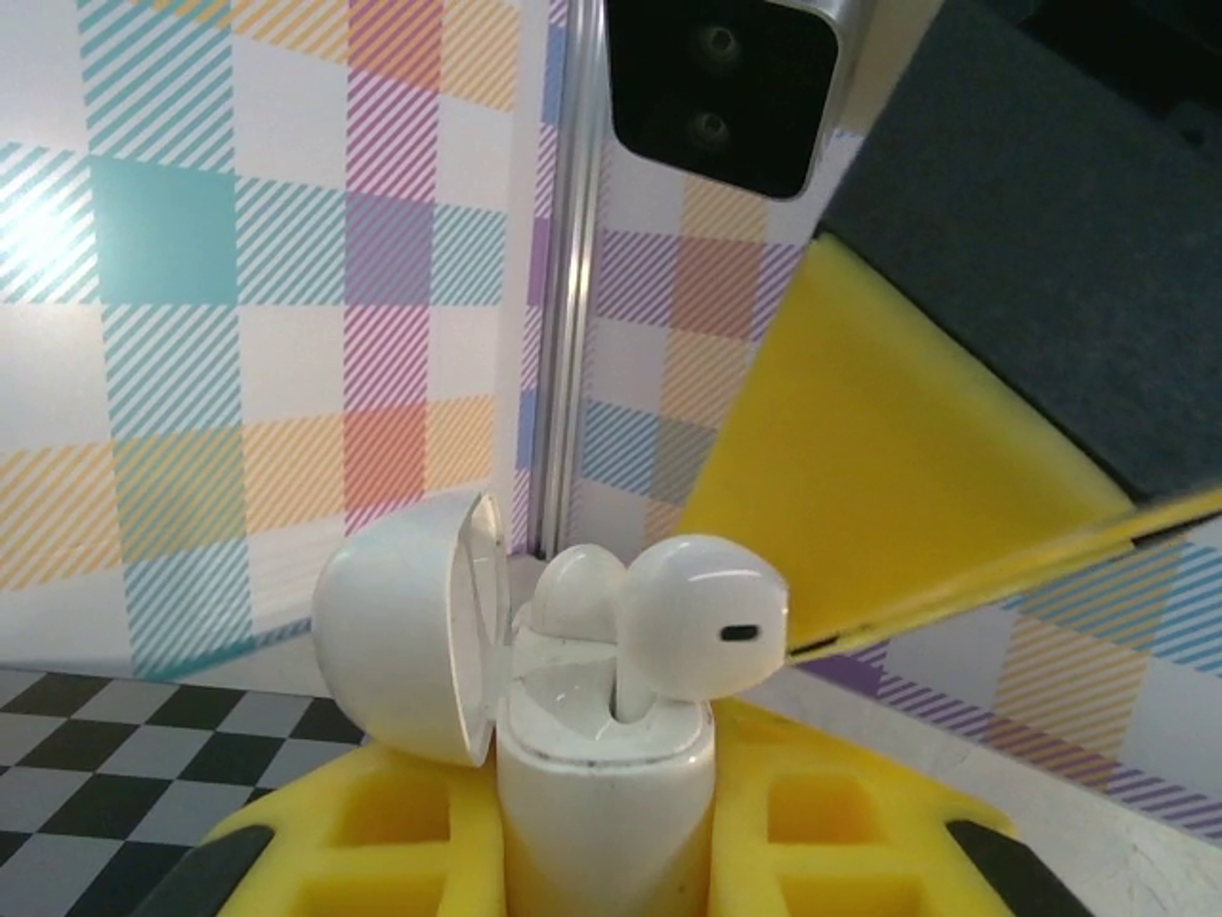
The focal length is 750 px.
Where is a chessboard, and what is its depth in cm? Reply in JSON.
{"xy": [121, 772], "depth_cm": 36.9}
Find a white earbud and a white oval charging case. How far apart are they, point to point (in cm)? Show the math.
White earbud: at (701, 606), depth ≈ 6.3 cm
White oval charging case: at (413, 593), depth ≈ 6.1 cm
Gap across the image ≈ 2.4 cm
Depth gap = 6.3 - 6.1 = 0.2 cm
Distance = √(gap across the image² + depth gap²) = √(2.4² + 0.2²) = 2.4 cm
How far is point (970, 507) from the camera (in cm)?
6.0
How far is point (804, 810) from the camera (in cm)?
6.8
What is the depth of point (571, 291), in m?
0.78
